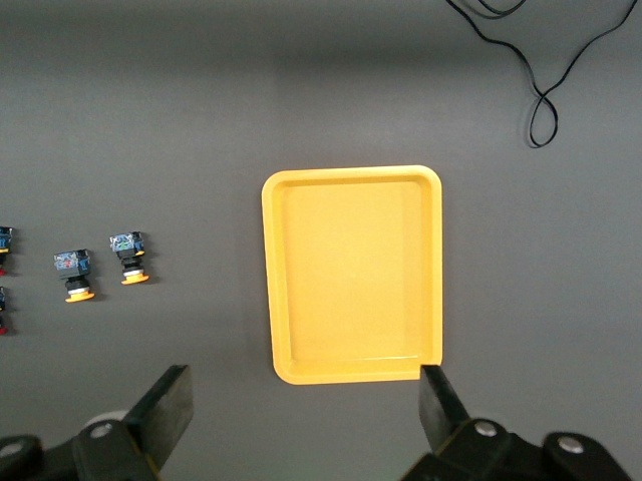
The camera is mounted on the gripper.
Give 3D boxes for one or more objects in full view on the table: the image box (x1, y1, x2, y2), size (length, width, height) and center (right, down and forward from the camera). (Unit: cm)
1. small black yellow toy: [110, 231, 149, 285], [7.8, 4.3, 3.0], [-29.3, 2.6, 60.5] cm

